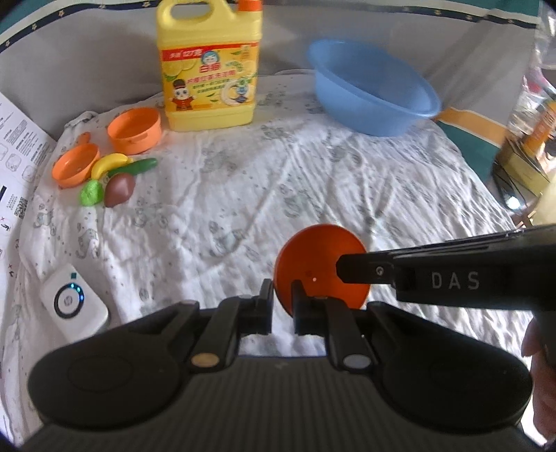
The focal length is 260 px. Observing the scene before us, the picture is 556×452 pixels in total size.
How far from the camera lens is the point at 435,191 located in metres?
0.368

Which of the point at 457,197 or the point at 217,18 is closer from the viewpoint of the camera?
the point at 217,18

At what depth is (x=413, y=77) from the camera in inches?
17.40

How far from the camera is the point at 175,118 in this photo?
1.181 ft

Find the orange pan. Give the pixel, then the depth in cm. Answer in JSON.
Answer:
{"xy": [75, 165], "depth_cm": 31.3}

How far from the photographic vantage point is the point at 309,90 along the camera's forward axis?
0.467 m

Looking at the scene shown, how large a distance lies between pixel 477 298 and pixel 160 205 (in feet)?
1.035

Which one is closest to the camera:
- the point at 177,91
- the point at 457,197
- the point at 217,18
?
the point at 217,18

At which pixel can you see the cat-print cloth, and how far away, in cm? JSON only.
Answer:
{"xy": [243, 195], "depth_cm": 31.7}

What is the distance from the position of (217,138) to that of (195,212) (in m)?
0.140

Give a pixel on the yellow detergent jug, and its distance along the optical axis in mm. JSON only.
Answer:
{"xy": [210, 73], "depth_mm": 313}

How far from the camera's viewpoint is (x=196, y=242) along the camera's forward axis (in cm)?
27.1

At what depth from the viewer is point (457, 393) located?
1.53 inches

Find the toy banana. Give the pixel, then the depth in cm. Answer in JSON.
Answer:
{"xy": [109, 163], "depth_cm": 30.6}

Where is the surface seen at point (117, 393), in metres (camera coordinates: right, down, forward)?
(-0.037, 0.039, 0.040)

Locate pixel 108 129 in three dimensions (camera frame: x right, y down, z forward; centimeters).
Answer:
(-27.1, -14.9, 32.3)

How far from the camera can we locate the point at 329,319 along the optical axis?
0.086 m

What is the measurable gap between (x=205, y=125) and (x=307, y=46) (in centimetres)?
29.0

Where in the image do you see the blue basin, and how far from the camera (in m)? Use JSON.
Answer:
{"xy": [375, 87], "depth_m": 0.515}

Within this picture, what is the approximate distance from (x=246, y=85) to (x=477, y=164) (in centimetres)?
55.2

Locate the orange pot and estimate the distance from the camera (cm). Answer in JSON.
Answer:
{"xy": [135, 129], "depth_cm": 36.3}

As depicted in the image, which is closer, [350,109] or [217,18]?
[217,18]

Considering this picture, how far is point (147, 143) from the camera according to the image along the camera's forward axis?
33.9 cm
